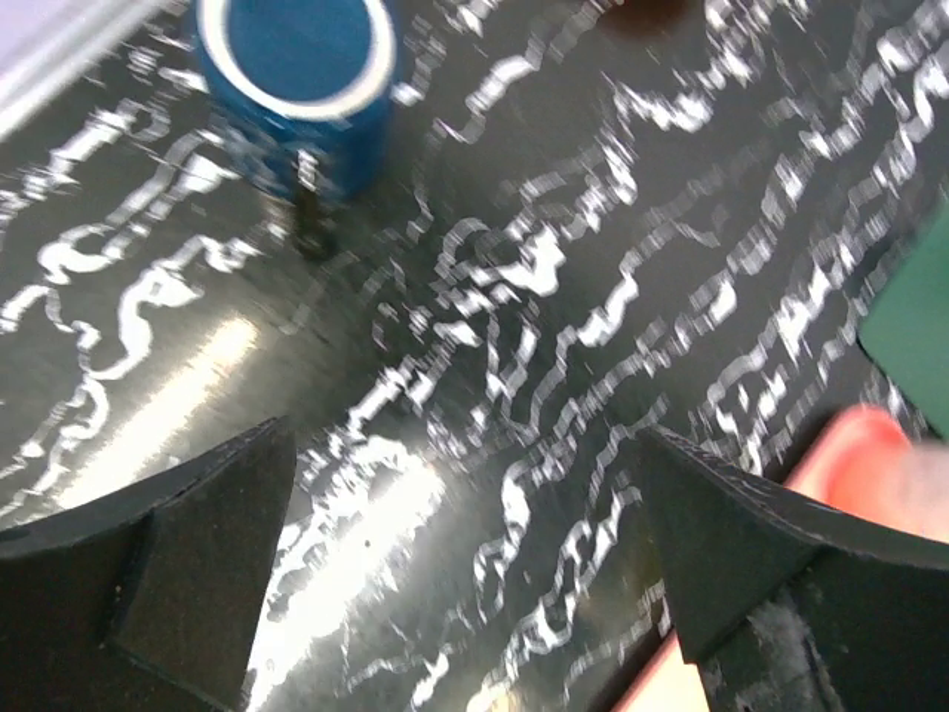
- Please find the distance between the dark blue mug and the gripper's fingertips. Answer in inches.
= 6.6
